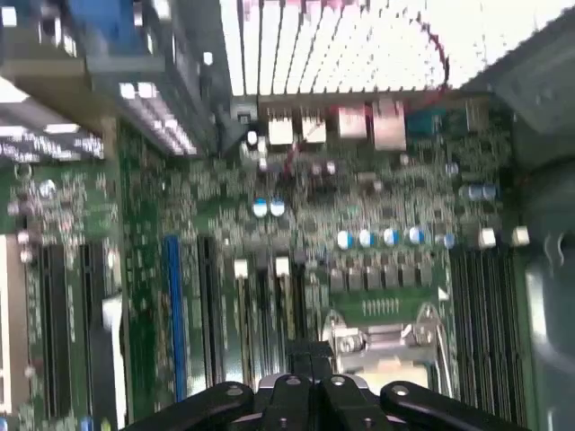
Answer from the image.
Q1. How far does the camera sit from the point at 384,107?
A1. 18 centimeters.

Q2. closer one? the point at 539,314 / the point at 393,130
A2. The point at 393,130.

Q3. Is it more than 10 centimeters from the camera to the point at 100,230? Write 1 for yes and 0 for no.
A3. 1

Q4. The point at 362,69 closer than the point at 354,173? Write 1 for yes and 0 for no.
A4. 1

Q5. Could you estimate how far the point at 163,59 is from the camera?
A5. 9 centimeters.

